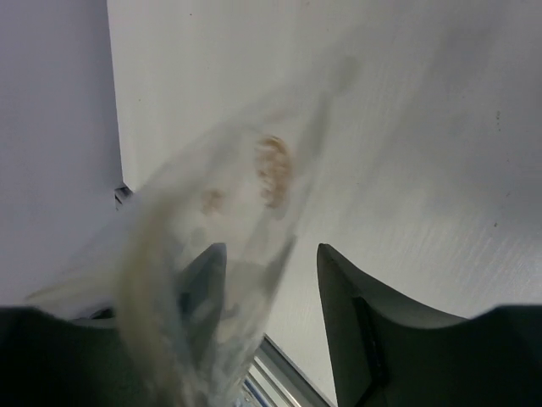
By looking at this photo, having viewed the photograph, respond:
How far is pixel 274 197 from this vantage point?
28.1 cm

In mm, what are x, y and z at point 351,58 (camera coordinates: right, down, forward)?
(46, -89, 199)

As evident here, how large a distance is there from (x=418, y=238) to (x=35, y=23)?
55.0 cm

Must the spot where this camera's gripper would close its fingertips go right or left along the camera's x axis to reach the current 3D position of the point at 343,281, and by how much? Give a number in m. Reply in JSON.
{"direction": "right", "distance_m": 0.022}

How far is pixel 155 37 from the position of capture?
0.374 m

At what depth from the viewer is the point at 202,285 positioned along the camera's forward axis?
0.328 feet

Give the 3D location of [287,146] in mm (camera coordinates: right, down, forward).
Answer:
(10, -47, 257)

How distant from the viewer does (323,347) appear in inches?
11.18

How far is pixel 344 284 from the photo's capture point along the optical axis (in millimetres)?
95

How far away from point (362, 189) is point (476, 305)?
0.091 m

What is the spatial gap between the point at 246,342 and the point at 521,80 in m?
0.331

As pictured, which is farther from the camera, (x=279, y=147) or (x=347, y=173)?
(x=279, y=147)

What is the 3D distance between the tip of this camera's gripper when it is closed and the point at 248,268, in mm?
177

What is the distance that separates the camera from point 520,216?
0.153 meters

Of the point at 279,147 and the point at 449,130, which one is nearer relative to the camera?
the point at 449,130

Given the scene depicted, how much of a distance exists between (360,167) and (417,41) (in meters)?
0.076

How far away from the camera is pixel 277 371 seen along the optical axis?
1.148 ft

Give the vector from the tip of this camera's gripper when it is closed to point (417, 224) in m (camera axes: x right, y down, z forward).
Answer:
(0.085, -0.009, 0.044)

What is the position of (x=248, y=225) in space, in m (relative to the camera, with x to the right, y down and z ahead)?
(-0.024, 0.018, 0.312)

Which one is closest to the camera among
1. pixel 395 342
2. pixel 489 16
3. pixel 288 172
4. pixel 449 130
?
pixel 395 342

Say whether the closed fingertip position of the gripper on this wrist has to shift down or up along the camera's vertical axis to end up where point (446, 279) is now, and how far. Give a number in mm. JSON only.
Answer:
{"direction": "down", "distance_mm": 22}

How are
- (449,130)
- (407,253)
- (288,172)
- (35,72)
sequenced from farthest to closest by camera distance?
(35,72) > (288,172) > (407,253) > (449,130)

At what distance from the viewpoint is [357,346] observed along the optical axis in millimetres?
79

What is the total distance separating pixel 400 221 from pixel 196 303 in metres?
0.147

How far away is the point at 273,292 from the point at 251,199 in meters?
0.092

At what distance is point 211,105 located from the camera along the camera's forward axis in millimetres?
321

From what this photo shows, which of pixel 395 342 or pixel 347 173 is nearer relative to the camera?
pixel 395 342
